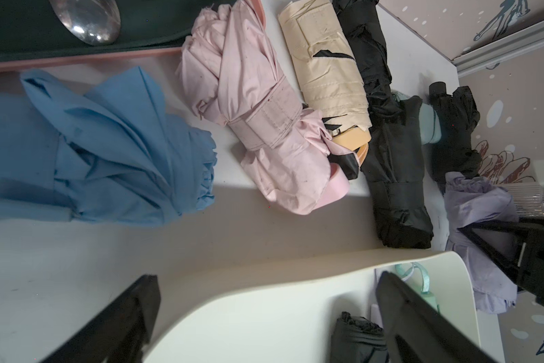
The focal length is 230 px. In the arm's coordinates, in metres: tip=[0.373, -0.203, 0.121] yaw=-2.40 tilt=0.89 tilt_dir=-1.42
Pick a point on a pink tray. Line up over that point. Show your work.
Pink tray: pixel (18, 65)
Spot straight below the gripper: (191, 249)
Offset right in the image ≈ -0.113 m
Offset up in the image ≈ 0.108 m
Image right, in the arm's axes = (cos(yaw), sin(yaw)) = (cos(-2.40), sin(-2.40)) = (-0.737, -0.675)
Image up, in the arm's axes = (-sin(yaw), cos(yaw)) = (0.675, -0.737)
Move = offset right × image right + offset up × image up = -0.113 × (-0.737, -0.675) + 0.108 × (0.675, -0.737) = (0.156, -0.003) m
New position = tip + move = (0.373, -0.203) + (0.156, -0.003) = (0.529, -0.206) m
Distance to move = √(0.156² + (-0.003)²) = 0.156 m
Lined up to begin with (within 0.02 m)? 0.156 ≥ 0.02, so no
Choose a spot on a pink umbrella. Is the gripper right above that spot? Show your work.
Pink umbrella: pixel (239, 92)
Spot straight below the gripper: (191, 249)
Offset right in the image ≈ 0.012 m
Offset up in the image ≈ 0.107 m
Image right, in the arm's axes = (cos(yaw), sin(yaw)) = (cos(-2.40), sin(-2.40)) = (-0.737, -0.675)
Image up, in the arm's axes = (-sin(yaw), cos(yaw)) = (0.675, -0.737)
Move = offset right × image right + offset up × image up = 0.012 × (-0.737, -0.675) + 0.107 × (0.675, -0.737) = (0.063, -0.087) m
New position = tip + move = (0.373, -0.203) + (0.063, -0.087) = (0.436, -0.290) m
Distance to move = √(0.063² + (-0.087)²) = 0.107 m
Lined up (within 0.02 m)? 0.107 ≥ 0.02, so no
